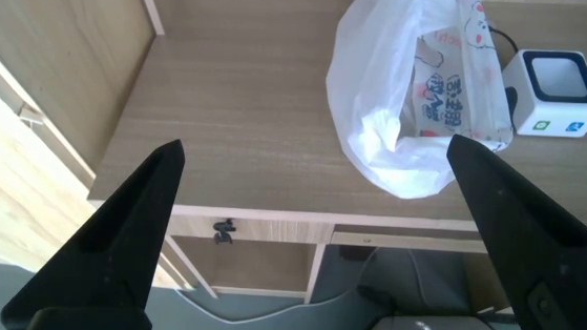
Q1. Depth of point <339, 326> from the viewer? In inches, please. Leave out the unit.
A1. 39.9

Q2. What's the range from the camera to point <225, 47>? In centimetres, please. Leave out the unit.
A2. 59.3

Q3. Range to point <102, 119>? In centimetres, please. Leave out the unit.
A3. 48.9

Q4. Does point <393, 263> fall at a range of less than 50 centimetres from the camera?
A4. no

